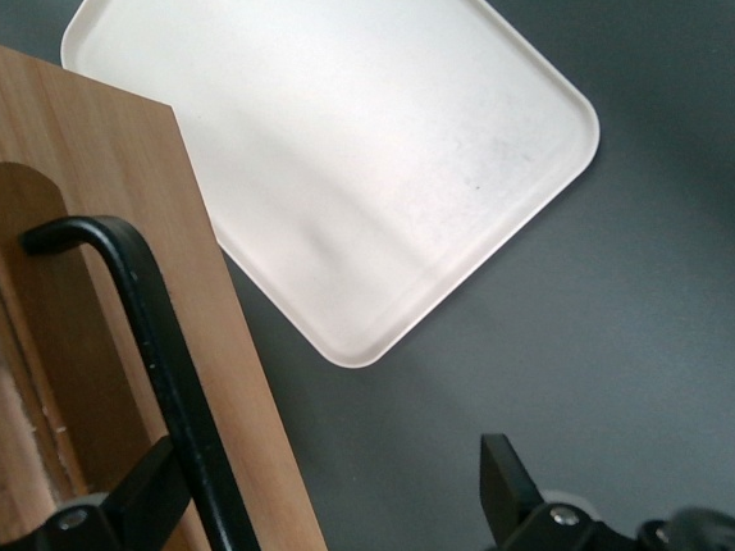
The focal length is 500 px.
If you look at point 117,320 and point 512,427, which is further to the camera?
point 512,427

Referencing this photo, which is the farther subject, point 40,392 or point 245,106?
point 245,106

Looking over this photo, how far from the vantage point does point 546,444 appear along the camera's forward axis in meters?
0.384

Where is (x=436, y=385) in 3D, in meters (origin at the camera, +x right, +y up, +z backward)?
(0.055, -0.088, -0.397)

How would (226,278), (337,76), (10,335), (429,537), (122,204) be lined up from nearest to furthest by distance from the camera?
(10,335) < (122,204) < (226,278) < (337,76) < (429,537)

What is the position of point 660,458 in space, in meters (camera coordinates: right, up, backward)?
(0.217, -0.135, -0.365)

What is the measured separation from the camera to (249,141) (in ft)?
1.310

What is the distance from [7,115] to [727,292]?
0.410 metres

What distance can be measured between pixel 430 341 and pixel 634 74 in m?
0.235

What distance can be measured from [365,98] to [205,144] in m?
0.141

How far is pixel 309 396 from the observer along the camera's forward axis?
42.6cm

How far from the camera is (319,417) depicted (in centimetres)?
42.7

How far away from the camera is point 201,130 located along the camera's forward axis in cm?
40.8

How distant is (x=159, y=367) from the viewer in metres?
0.129

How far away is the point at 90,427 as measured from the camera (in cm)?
14.4

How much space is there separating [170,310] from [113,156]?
0.299 ft

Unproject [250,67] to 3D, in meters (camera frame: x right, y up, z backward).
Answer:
(-0.093, 0.166, -0.389)

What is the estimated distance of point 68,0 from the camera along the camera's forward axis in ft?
1.368

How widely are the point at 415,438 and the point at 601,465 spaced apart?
0.143m

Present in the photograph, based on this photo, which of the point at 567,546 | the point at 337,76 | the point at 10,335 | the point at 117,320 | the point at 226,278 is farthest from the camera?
the point at 337,76

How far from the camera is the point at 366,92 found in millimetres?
372

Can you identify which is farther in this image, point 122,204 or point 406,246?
point 406,246

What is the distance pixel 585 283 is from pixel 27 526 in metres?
0.343
